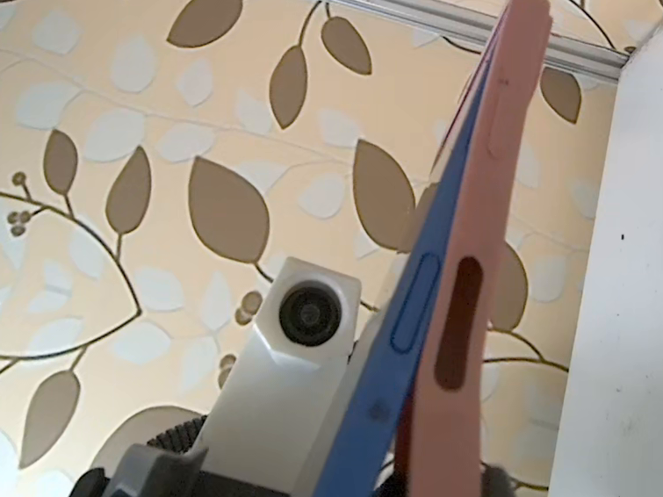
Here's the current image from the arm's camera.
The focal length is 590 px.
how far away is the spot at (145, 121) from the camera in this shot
Approximately 33.9 in.

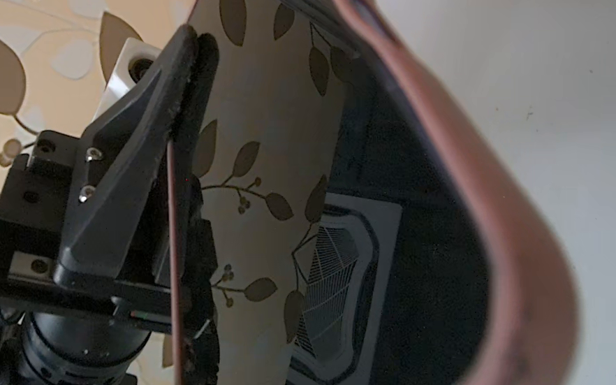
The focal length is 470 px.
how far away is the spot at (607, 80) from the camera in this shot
Approximately 11.3 in.

